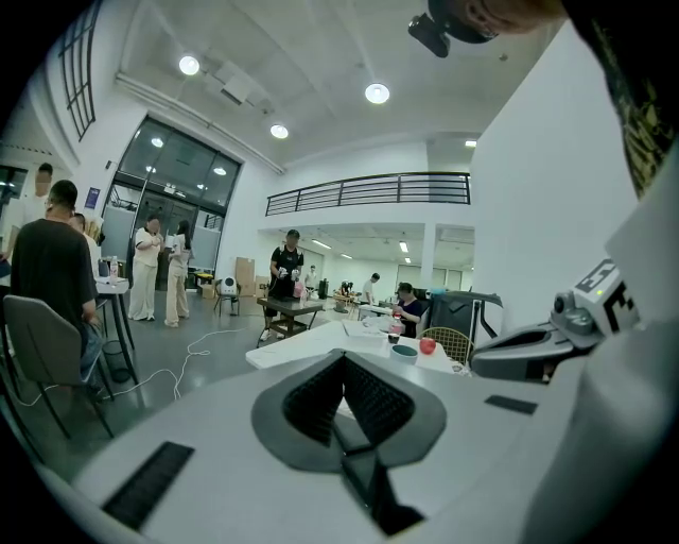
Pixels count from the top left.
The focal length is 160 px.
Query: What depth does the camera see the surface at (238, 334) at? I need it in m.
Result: Along the camera's viewing axis, the surface at (238, 334) is 2.089 m out.
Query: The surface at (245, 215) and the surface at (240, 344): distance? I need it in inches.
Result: The distance from the surface at (245, 215) to the surface at (240, 344) is 176.2 in.
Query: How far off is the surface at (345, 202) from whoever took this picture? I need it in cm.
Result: The surface at (345, 202) appears at a camera distance of 386.0 cm.
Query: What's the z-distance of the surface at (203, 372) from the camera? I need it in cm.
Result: The z-distance from the camera to the surface at (203, 372) is 107.0 cm.
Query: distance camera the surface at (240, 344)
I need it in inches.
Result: The surface at (240, 344) sits 71.1 in from the camera.
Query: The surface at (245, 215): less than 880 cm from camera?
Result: Yes.
